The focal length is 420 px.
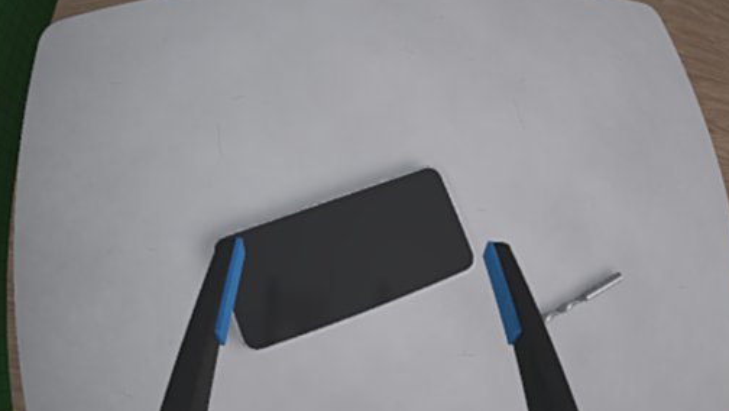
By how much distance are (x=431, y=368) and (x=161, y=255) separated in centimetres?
16.8

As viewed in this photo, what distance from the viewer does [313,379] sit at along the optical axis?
21.5cm

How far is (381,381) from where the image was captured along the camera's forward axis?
22.0 cm

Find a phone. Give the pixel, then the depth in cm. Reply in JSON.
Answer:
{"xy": [347, 258], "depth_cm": 22.6}

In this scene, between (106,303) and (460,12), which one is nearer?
(106,303)

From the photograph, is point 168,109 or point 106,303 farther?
point 168,109

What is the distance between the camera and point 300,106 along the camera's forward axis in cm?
25.3

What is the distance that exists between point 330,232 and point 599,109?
232 mm

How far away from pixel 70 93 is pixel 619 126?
1.354 feet

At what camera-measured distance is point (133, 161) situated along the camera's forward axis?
0.752 ft

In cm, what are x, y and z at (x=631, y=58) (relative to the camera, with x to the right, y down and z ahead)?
(24.5, -13.1, 31.2)

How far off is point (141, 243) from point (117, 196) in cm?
3.5

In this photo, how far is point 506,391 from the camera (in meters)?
0.228

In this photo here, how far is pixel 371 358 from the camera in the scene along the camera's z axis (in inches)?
8.77

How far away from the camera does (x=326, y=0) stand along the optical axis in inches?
10.87

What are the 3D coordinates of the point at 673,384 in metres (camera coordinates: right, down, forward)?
(0.244, 0.137, 0.245)

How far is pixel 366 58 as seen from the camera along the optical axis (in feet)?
0.879

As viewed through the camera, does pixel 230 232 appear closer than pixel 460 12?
Yes
